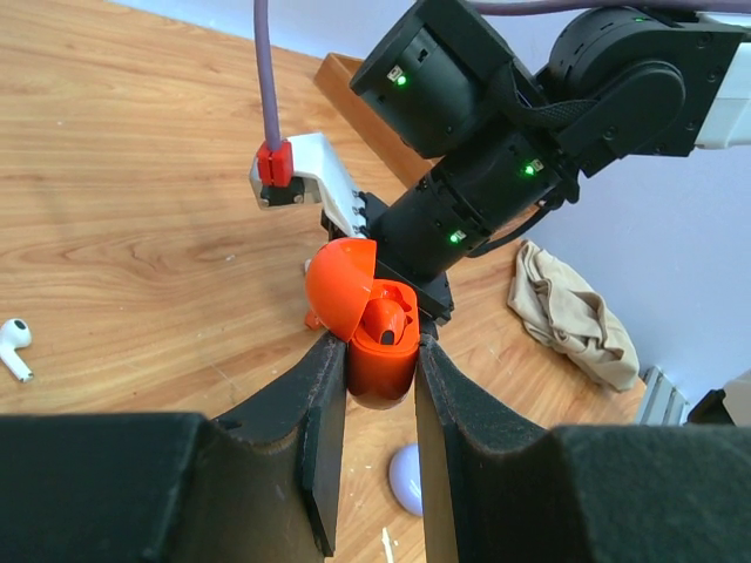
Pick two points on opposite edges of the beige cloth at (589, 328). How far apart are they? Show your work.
True span ≈ 18.2 cm
Edges: (515, 276), (638, 362)
Apparent span = sqrt((638 - 515)^2 + (362 - 276)^2) = 150 px
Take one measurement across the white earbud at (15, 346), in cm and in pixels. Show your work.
True span ≈ 3.0 cm
Edges: (15, 319), (16, 378)
Apparent span = sqrt((16 - 15)^2 + (378 - 319)^2) = 59 px
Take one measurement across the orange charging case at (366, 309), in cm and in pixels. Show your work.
True span ≈ 5.0 cm
Edges: (333, 240), (407, 393)
Apparent span = sqrt((407 - 333)^2 + (393 - 240)^2) = 170 px
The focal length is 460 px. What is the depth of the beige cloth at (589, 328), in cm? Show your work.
Distance = focal length * true span / apparent span = 460 * 18.2 / 150 = 55.8 cm
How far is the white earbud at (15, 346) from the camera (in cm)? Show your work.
Distance = focal length * true span / apparent span = 460 * 3.0 / 59 = 23.4 cm
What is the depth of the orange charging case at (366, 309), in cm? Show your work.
Distance = focal length * true span / apparent span = 460 * 5.0 / 170 = 13.5 cm
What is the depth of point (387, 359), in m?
0.126
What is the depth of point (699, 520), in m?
0.029
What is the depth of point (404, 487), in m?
0.307
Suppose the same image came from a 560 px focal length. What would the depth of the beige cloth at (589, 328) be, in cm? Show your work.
Distance = focal length * true span / apparent span = 560 * 18.2 / 150 = 67.9 cm
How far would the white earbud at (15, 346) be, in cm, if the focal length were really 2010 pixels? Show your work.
Distance = focal length * true span / apparent span = 2010 * 3.0 / 59 = 102.2 cm
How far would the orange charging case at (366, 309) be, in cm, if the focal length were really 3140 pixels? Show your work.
Distance = focal length * true span / apparent span = 3140 * 5.0 / 170 = 92.4 cm
